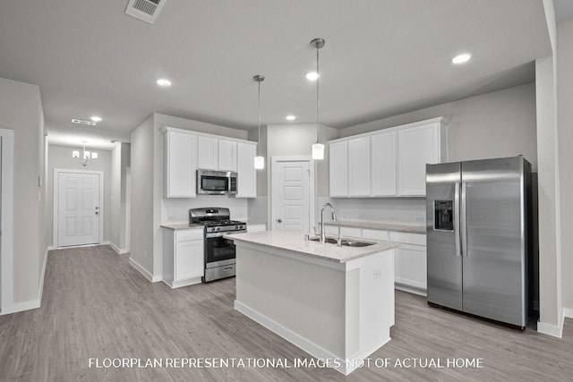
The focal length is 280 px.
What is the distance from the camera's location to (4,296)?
338 cm

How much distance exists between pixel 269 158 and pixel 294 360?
3.71 meters

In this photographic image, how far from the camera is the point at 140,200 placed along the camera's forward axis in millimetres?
5316

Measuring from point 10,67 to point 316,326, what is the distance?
4.19 m

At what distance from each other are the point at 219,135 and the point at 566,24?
5.10 m

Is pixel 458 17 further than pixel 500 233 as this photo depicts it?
No

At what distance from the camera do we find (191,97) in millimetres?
4031

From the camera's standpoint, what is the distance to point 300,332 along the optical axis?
2627 millimetres

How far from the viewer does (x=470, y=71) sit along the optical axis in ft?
10.5

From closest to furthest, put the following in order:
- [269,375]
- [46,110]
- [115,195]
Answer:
1. [269,375]
2. [46,110]
3. [115,195]

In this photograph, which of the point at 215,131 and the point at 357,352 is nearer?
the point at 357,352

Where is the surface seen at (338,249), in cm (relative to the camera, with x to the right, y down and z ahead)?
(46, 51, 246)

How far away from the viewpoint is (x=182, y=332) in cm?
291

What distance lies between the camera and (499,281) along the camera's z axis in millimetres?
3006

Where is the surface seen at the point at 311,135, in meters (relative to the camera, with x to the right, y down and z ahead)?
(0.47, -1.07, 5.41)

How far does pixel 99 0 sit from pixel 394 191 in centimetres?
420

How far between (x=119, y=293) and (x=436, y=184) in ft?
15.1

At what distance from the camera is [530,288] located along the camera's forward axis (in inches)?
129

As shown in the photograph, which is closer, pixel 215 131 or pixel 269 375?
pixel 269 375

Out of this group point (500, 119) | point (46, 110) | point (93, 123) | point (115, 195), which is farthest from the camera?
point (115, 195)

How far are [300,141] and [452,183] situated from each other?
9.30 ft

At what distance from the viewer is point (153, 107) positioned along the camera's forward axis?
4.46 meters

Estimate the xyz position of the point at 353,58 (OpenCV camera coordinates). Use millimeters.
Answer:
(692, -1374, 2910)
